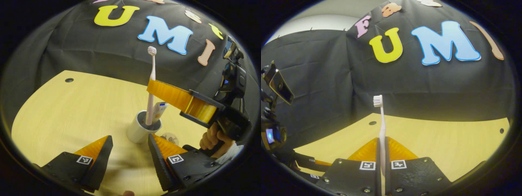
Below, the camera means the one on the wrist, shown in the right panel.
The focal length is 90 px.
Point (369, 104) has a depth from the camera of 83.4cm.
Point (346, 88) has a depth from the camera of 88.4cm.
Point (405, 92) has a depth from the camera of 60.6cm.
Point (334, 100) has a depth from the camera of 79.0cm.
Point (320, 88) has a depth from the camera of 68.5cm.
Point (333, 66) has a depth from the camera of 76.0cm.
